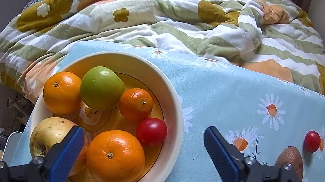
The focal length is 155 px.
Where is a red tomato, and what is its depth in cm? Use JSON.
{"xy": [151, 131], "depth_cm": 14.4}
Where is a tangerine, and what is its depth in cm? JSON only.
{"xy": [136, 104], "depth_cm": 15.8}
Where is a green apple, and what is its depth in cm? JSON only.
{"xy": [102, 88], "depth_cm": 16.0}
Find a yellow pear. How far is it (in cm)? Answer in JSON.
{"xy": [49, 136], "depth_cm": 12.5}
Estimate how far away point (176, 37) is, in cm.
46.7
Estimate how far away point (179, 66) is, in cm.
21.9
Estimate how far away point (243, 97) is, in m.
0.18
